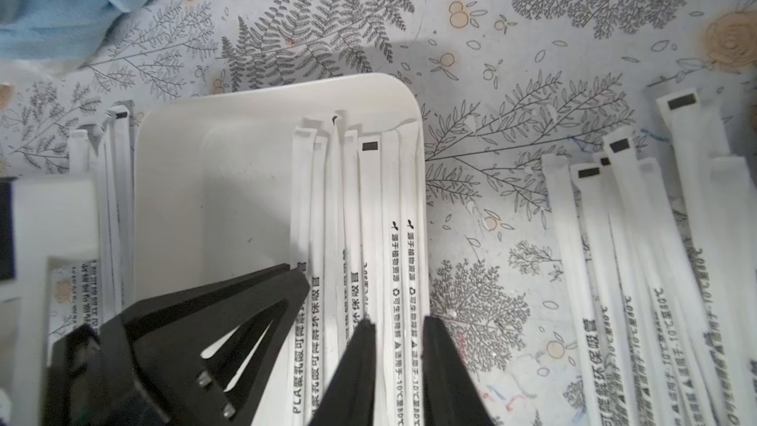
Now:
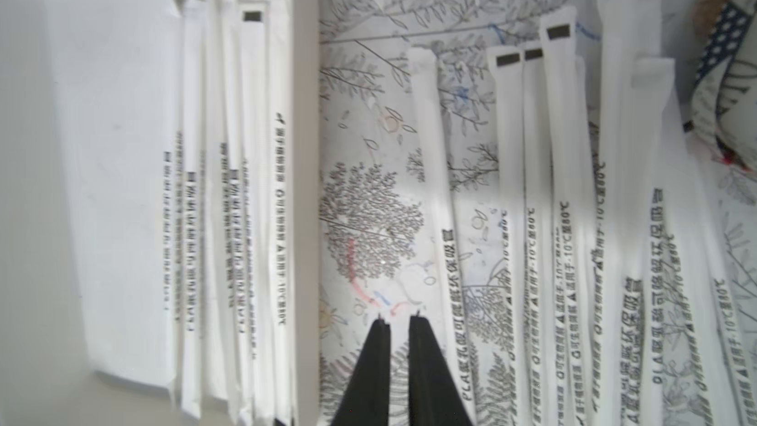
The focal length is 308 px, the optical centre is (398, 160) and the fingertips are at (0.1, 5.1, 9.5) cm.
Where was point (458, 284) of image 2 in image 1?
[570, 375]
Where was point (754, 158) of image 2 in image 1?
out of view
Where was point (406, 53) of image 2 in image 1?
[498, 164]
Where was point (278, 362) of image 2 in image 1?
out of view
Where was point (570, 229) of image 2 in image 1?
[670, 314]
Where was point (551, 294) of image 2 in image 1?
[663, 382]
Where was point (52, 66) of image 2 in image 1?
[201, 194]
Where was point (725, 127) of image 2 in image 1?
out of view
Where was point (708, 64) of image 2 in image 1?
out of view
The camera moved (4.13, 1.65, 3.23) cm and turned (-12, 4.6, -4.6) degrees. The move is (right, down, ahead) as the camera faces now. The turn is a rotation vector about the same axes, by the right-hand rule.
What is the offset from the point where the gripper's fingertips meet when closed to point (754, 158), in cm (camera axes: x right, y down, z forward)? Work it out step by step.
In image 1: out of view, so can't triangulate
Depth by eye: about 11.3 cm
Right of the camera = (x - centre x) * depth / focal length = (754 - 398) * 11.3 / 308 = 13.1 cm
Down from the camera = (y - centre y) * depth / focal length = (158 - 160) * 11.3 / 308 = -0.1 cm
From the fingertips = (right, down, depth) - fingertips = (13.1, -0.1, 11.3) - (0.1, 5.1, 9.5) = (13.0, -5.2, 1.8) cm
Would the fingertips close on that exact spot? no
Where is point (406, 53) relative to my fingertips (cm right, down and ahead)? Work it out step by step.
In image 1: (498, 164)
Lens distortion: small
With the camera's turn undone = (498, 164) rotated by (12, -4.6, 4.6) degrees = (475, 106)
Parallax in x = 475 - 406 = 69 px
Pixels from centre = 475 - 398 = 77 px
Depth = (focal length * move right - pixels from centre * move ahead) / parallax = (308 * 4.13 - 77 * 3.23) / 69 = (1272.04 - 248.71) / 69 = 1023.33 / 69 = 14.8 cm
Right of the camera: about 0.4 cm
Down from the camera: about -4.8 cm
From the fingertips = (right, down, depth) - fingertips = (0.4, -4.8, 14.8) - (0.1, 5.1, 9.5) = (0.3, -9.9, 5.3) cm
Would the fingertips close on that exact spot? no
